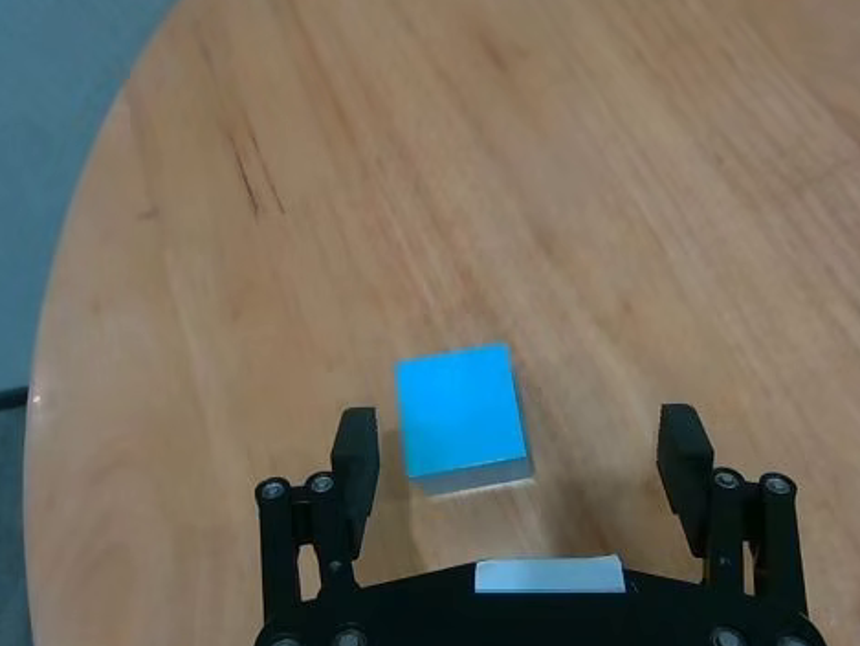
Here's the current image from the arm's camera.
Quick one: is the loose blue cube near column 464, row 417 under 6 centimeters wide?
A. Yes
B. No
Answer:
A. Yes
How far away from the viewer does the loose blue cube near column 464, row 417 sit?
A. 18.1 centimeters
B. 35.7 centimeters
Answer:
A. 18.1 centimeters
